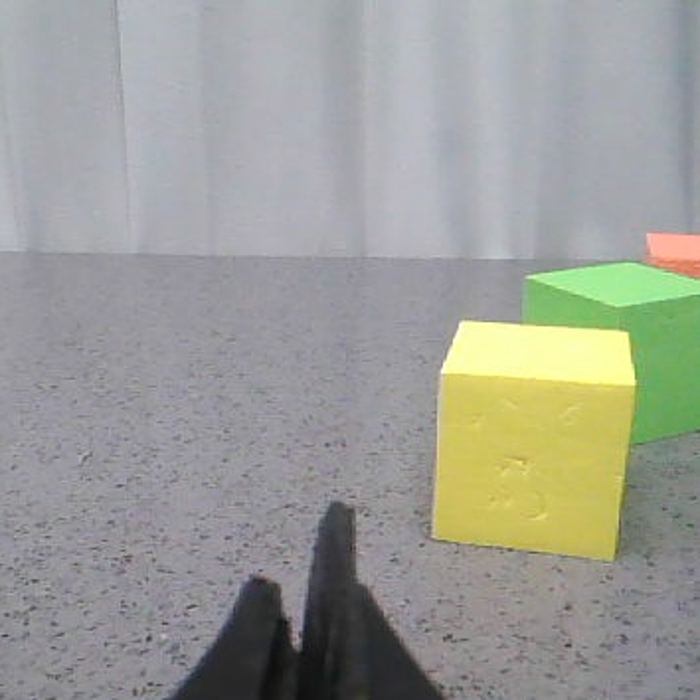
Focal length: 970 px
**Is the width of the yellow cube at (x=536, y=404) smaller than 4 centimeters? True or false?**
False.

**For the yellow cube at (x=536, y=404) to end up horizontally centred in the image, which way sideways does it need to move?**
Left.

